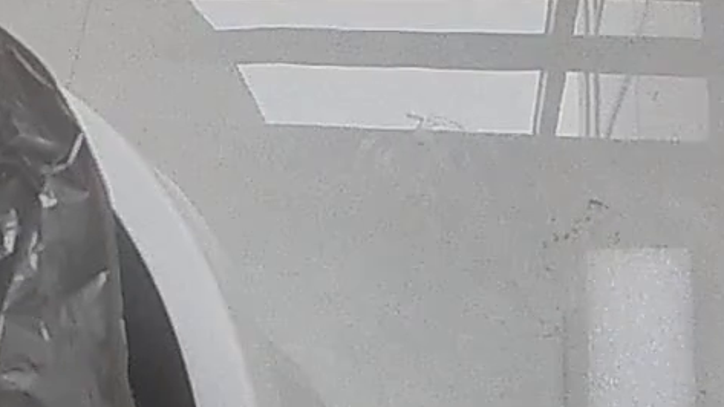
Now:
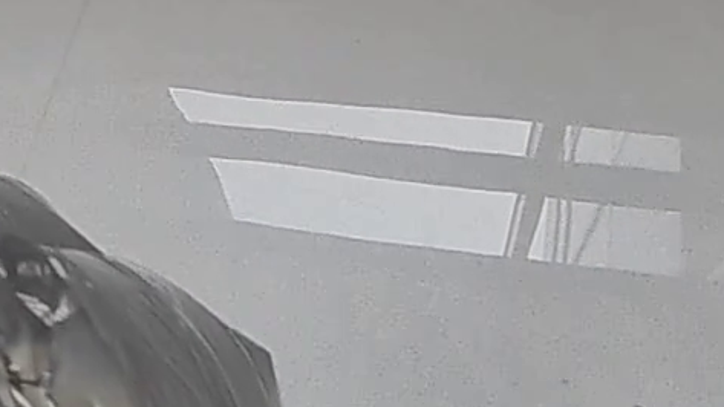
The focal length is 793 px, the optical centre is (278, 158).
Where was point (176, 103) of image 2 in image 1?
[201, 12]
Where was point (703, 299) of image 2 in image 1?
[660, 135]
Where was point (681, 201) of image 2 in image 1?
[639, 54]
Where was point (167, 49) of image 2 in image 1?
out of view
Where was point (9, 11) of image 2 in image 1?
out of view
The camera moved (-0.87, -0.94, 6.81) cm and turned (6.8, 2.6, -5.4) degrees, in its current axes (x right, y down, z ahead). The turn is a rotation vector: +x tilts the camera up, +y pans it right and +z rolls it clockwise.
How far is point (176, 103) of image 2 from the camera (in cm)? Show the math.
Match in image 1: (201, 12)
Lens distortion: small
With the camera's turn undone = (201, 12) rotated by (-6.8, -2.6, 5.4) degrees = (176, 99)
Shift in y = 99 − 103 = -4 px, too small to triangulate
Depth by eye ≈ 39.8 cm
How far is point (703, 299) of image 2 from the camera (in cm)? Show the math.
Match in image 1: (660, 135)
Lens distortion: too large to triangulate
Depth by eye ≈ 30.7 cm
